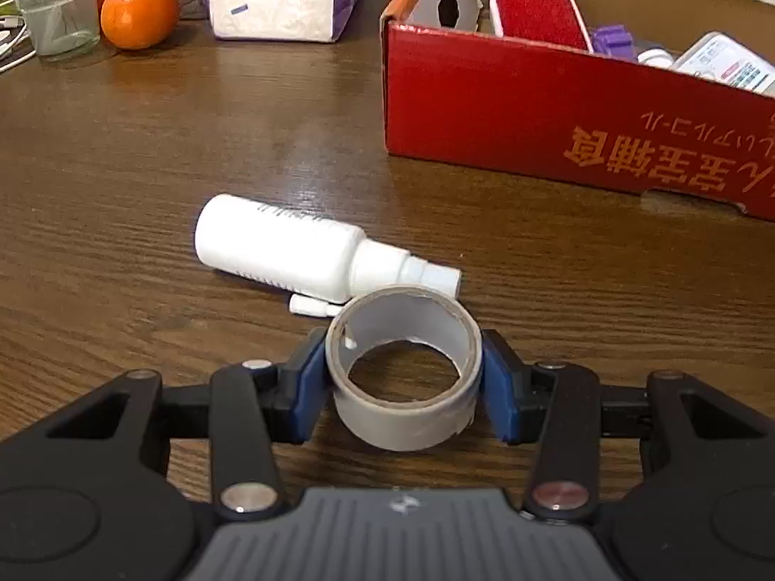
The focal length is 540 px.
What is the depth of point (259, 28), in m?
0.365
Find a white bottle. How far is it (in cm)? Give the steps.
Pixel: (320, 258)
Edges: (316, 298), (337, 221)
Size in the image = √((337 − 316)² + (298 − 221)²) = 80 px
True size ≈ 2.7 cm
Depth = focal length × true size ÷ size in the image = 540 × 2.7 ÷ 80 = 18.2 cm
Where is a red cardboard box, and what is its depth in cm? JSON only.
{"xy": [471, 96], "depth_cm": 23.0}
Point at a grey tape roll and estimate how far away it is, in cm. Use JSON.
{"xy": [399, 312], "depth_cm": 15.5}
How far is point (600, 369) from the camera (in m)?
0.173
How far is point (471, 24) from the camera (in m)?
0.375
